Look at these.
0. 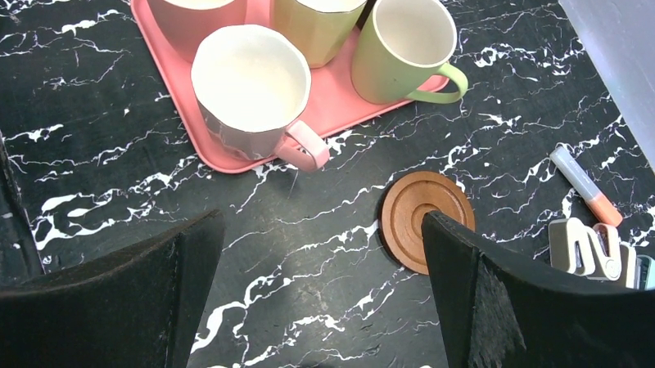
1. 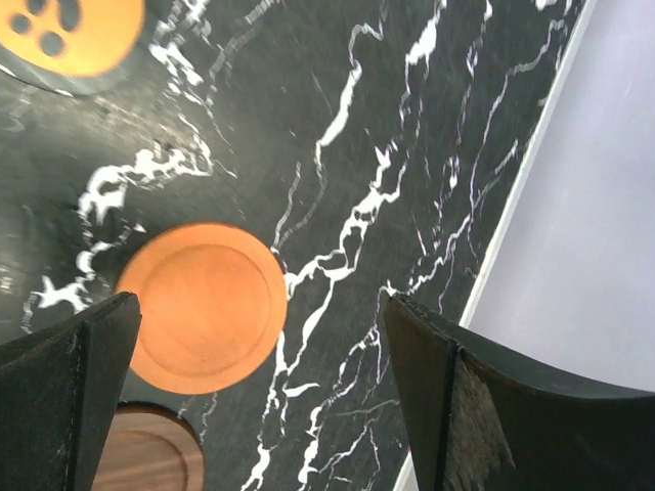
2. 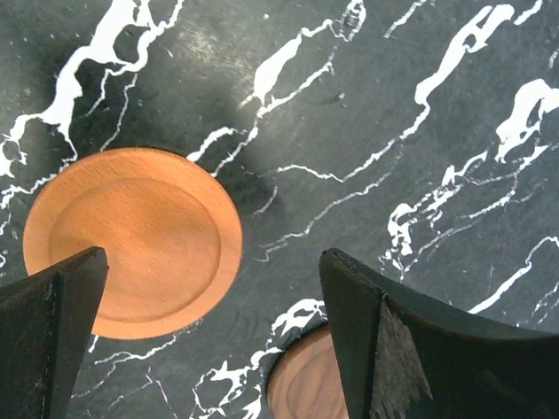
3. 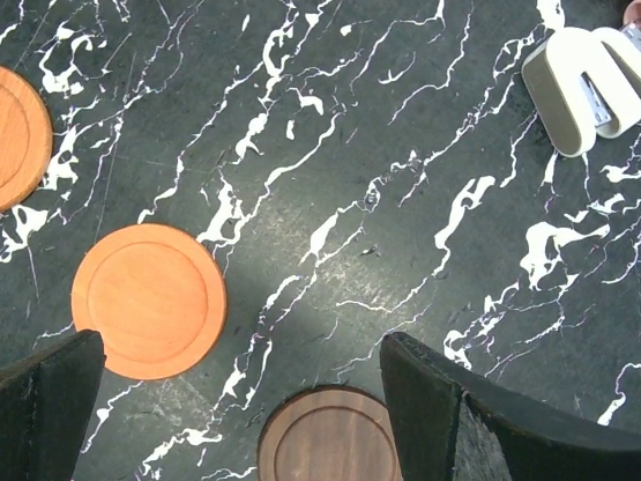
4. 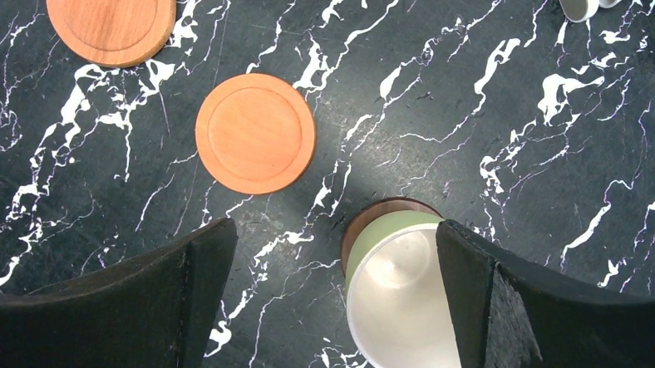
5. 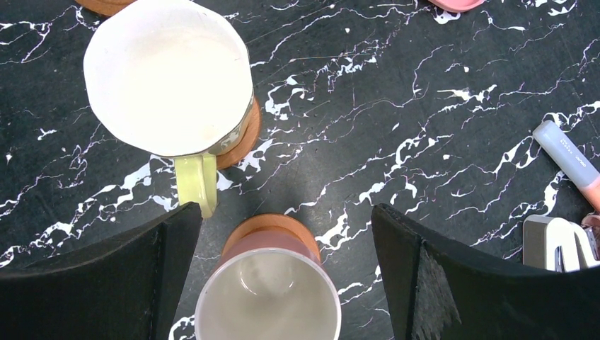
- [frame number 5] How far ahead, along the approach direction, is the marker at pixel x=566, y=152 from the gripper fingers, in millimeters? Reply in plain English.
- Approximately 122 millimetres.
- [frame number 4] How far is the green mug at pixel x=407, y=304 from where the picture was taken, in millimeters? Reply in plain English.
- 258 millimetres, roughly.
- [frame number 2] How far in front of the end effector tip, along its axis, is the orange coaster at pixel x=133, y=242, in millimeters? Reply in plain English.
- About 11 millimetres, forward only.
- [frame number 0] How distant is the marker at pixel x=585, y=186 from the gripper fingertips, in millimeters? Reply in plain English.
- About 426 millimetres.
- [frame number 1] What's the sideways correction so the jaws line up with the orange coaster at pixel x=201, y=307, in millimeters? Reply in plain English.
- 32 millimetres left.
